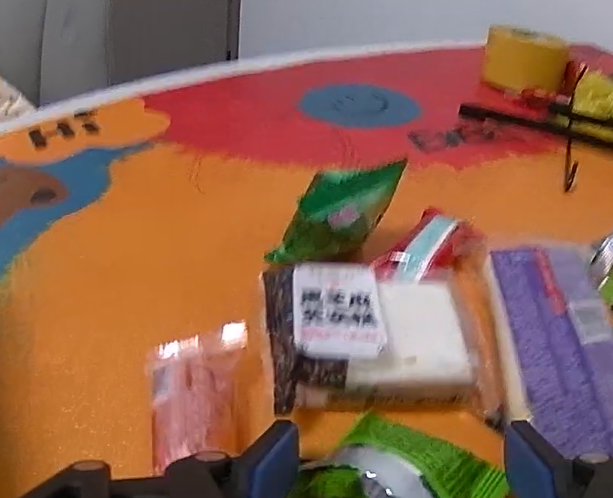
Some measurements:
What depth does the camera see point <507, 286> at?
204 mm.
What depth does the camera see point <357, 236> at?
237 mm.
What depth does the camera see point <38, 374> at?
196 mm.
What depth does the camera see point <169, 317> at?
224 mm.
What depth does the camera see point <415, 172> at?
330 mm.
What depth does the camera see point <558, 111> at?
412 mm.
